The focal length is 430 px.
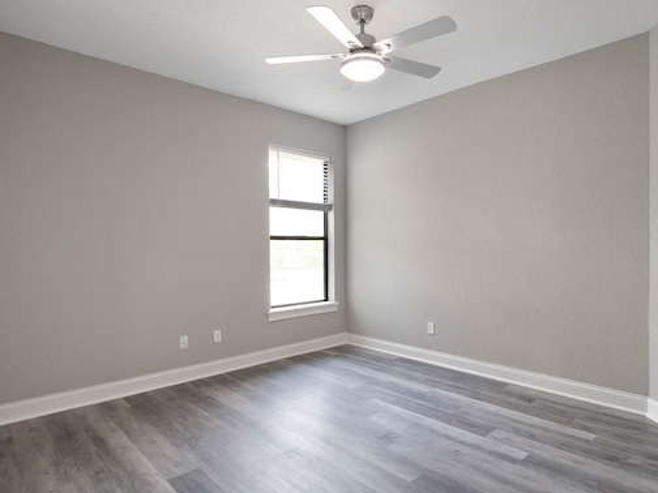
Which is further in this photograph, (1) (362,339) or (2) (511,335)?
(1) (362,339)

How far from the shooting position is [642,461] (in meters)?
2.33

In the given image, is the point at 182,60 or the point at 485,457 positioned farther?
the point at 182,60

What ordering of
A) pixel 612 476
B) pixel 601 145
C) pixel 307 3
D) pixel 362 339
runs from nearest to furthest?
1. pixel 612 476
2. pixel 307 3
3. pixel 601 145
4. pixel 362 339

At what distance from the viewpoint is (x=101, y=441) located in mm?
2729

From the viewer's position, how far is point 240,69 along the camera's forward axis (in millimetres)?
3635

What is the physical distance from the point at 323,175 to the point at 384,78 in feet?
5.36

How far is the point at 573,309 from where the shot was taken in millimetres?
3327

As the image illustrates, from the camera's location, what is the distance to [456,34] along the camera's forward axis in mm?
2978

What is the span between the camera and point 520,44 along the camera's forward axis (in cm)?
314

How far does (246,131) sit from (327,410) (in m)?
2.80

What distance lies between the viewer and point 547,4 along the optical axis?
2.61m

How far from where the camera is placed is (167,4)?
2.68 m

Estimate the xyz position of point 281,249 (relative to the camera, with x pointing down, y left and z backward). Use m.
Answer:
(0.04, 0.52, -4.77)

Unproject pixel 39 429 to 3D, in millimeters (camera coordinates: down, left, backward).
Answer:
(1228, 1930, -2910)

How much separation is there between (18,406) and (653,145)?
4.81m

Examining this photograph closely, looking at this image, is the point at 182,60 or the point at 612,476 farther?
the point at 182,60

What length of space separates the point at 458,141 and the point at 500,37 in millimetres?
1185

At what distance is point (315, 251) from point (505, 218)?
2265 mm

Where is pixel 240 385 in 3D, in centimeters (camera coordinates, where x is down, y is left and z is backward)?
(121, 76, -372)

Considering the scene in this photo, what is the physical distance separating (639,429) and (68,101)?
4669mm

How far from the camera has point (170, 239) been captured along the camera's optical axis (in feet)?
12.5

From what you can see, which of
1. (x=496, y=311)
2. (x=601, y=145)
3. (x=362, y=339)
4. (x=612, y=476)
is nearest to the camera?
(x=612, y=476)
